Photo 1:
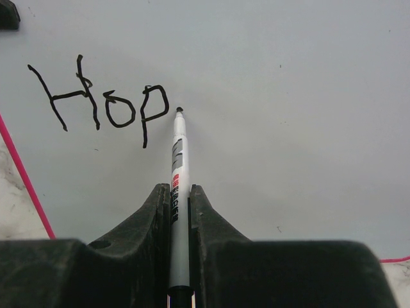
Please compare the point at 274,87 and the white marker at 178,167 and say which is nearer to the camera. white marker at 178,167
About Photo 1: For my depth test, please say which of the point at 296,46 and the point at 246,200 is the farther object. point at 246,200
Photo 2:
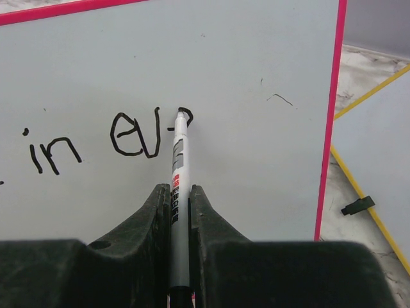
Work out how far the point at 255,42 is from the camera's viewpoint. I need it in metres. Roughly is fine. 0.19
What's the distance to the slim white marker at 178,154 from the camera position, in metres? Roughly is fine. 0.16
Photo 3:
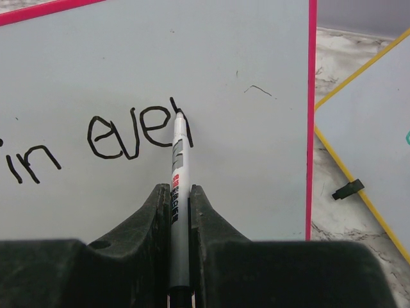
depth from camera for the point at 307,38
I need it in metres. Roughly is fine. 0.20
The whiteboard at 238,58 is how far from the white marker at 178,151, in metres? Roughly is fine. 0.08
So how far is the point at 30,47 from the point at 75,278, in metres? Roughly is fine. 0.17
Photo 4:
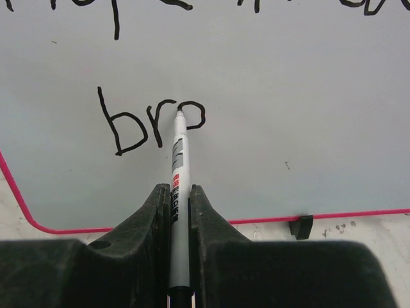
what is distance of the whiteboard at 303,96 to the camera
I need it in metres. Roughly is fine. 0.21
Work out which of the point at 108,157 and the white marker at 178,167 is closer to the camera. white marker at 178,167
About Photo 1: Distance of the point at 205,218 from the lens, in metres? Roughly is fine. 0.10
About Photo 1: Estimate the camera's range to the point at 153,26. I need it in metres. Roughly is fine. 0.17
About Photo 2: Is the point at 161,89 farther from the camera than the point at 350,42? no
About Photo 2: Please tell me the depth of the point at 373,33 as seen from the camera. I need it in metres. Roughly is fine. 0.50
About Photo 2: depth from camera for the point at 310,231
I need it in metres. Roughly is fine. 0.29
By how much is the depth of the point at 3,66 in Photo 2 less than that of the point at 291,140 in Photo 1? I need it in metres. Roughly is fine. 0.06
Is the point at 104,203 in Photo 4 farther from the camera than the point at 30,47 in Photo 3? yes
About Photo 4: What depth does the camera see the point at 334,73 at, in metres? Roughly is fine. 0.20
